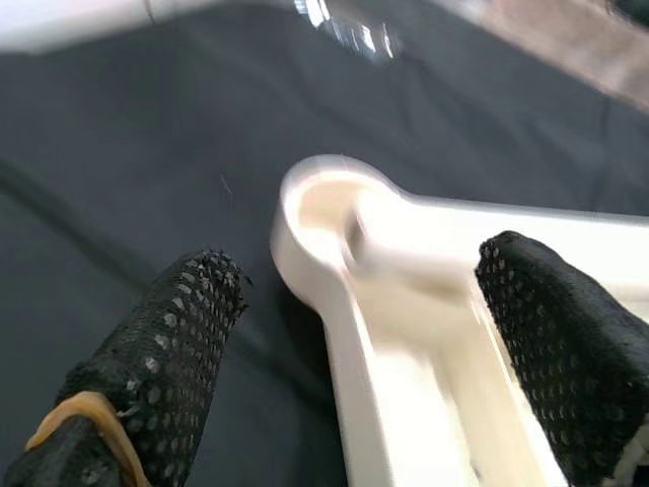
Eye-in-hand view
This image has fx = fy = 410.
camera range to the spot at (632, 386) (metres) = 0.056
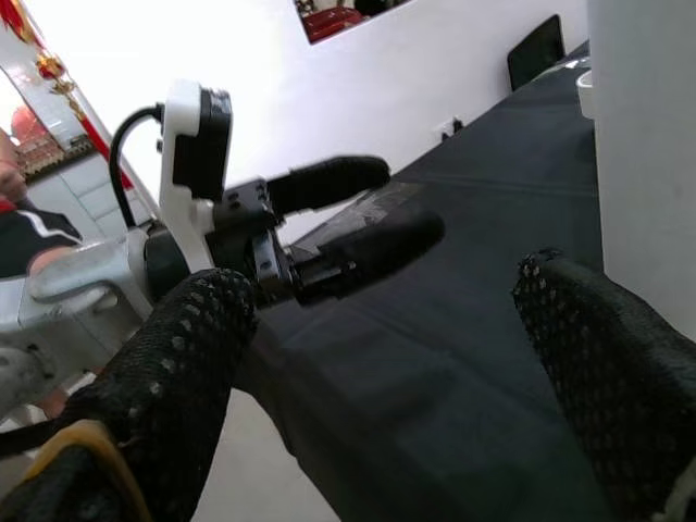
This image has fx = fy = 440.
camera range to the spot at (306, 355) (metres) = 0.309
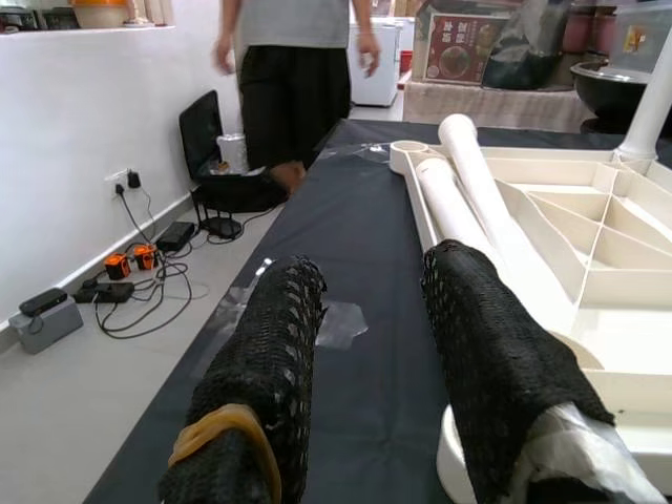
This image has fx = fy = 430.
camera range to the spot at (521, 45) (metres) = 1.097
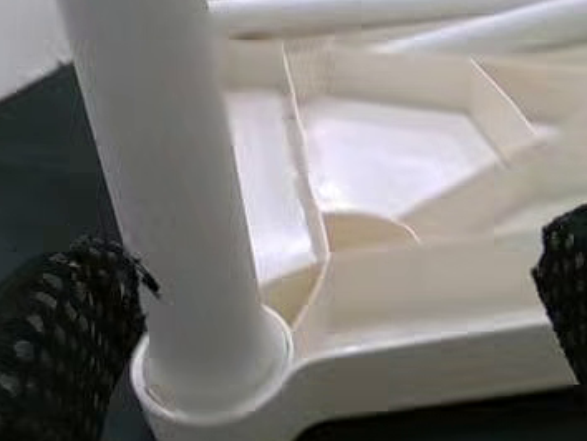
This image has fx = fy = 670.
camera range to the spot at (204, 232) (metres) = 0.158
